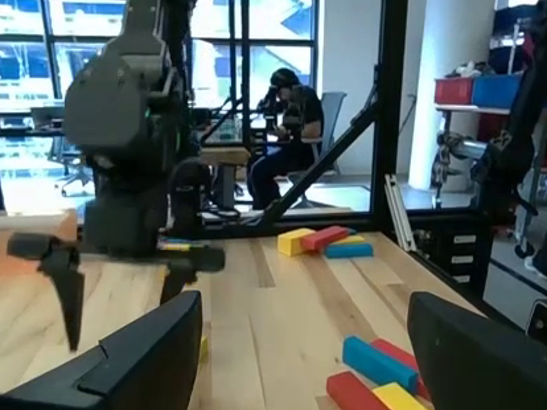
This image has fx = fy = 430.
- Poking the red block at pixel (364, 408) so it moves toward the image's vertical centre line: right or left side?
1. left
2. right
- 2
- Relative to the blue block at pixel (375, 365), which way, left or right in the camera view, is the gripper's sideways misalignment?
1. right
2. left
- 2
